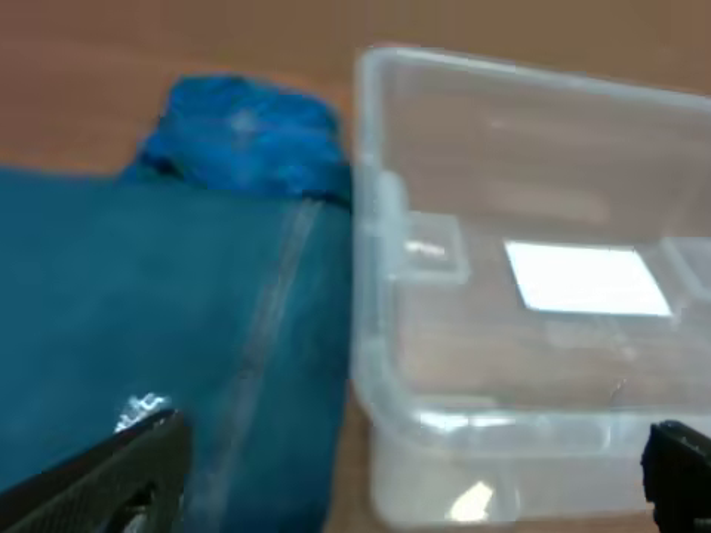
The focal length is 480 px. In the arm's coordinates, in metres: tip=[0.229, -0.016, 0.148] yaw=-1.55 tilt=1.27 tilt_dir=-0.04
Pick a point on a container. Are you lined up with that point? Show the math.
Container: pixel (625, 246)
Going straight down, the gripper lands: below the picture
Offset right in the picture: about 0.218 m
Offset up in the picture: about 0.284 m
Picture right, in the arm's axes = (cos(yaw), sin(yaw)) = (cos(-1.55), sin(-1.55)) = (0.021, -1.000)
Picture up, in the arm's axes = (-sin(yaw), cos(yaw)) = (1.000, 0.021)
Move = offset right * picture right + offset up * picture up = 0.218 * (0.021, -1.000) + 0.284 * (1.000, 0.021) = (0.289, -0.212) m
Goal = tip + move = (0.229, -0.016) + (0.289, -0.212) = (0.518, -0.228) m
Distance to move = sqrt(0.289^2 + (-0.212)^2) = 0.358 m
Lined up (within 0.02 m)? 0.358 >= 0.02, so no
